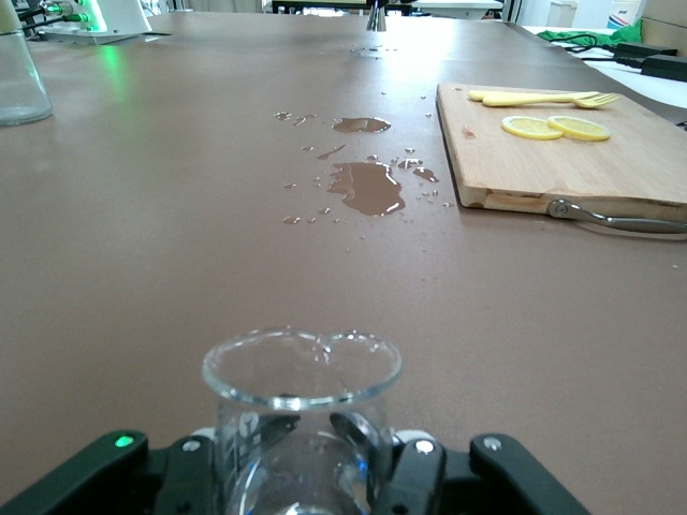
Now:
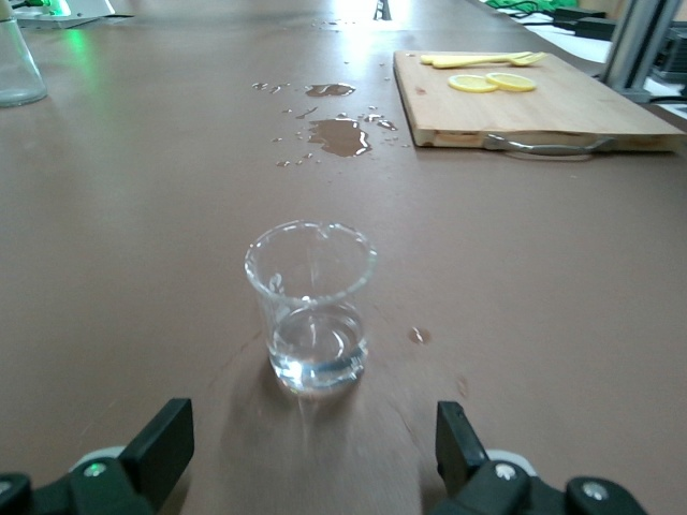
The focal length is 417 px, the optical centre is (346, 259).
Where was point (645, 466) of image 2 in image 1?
out of view
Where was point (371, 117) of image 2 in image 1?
[407, 162]
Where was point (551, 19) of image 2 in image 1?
[612, 55]
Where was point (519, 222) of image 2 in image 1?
[606, 340]
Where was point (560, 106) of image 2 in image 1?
[646, 164]
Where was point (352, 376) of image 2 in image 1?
out of view
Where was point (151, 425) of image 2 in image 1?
on the gripper
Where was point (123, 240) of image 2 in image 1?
[62, 325]
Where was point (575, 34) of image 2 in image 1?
[644, 73]
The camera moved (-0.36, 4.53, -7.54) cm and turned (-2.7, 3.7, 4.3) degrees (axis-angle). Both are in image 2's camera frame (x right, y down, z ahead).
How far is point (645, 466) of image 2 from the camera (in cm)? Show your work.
Same point in image 1: out of view, so can't triangulate
Depth by eye ≈ 15.2 cm
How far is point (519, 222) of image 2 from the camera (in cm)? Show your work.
Same point in image 1: (606, 340)
Lens distortion: small
With the camera's turn undone = (606, 340) rotated by (2.7, -3.7, -4.3) degrees = (573, 299)
Parallax in y = 299 - 222 = 77 px
Pixels from centre = 299 - 259 = 40 px
Depth = (focal length · move down - pixels from centre · move ahead) / parallax = (417 · 4.53 - 40 · (-7.54)) / 77 = (1889.01 - (-301.6)) / 77 = 2190.61 / 77 = 28.4 cm
